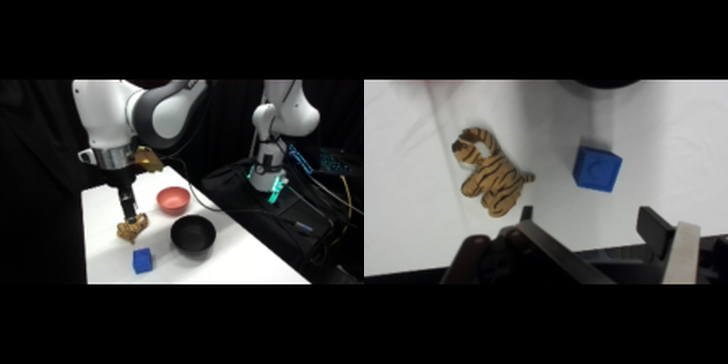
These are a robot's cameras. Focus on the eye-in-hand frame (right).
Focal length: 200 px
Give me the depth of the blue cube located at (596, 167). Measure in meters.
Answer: 0.286 m.
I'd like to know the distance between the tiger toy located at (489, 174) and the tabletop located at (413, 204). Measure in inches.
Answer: 6.9 in.
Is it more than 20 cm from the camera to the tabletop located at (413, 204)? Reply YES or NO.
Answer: YES.
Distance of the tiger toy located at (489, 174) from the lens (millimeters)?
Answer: 285 mm.
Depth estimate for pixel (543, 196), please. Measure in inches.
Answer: 13.9 in.
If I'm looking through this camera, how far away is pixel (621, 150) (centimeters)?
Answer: 33.2 cm.
